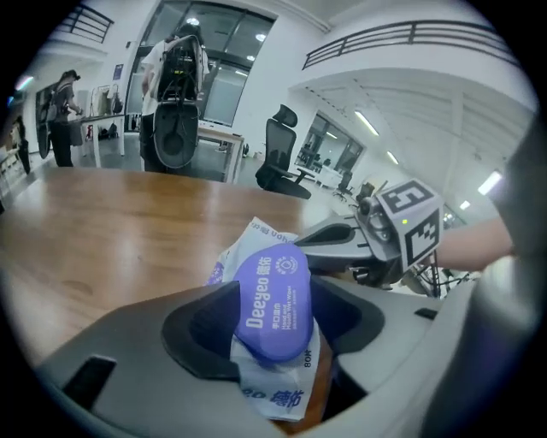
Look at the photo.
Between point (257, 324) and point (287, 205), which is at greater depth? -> Point (287, 205).
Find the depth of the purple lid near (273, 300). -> 9 centimeters.
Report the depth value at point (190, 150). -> 73 centimeters.
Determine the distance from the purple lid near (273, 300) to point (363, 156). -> 679 centimeters.
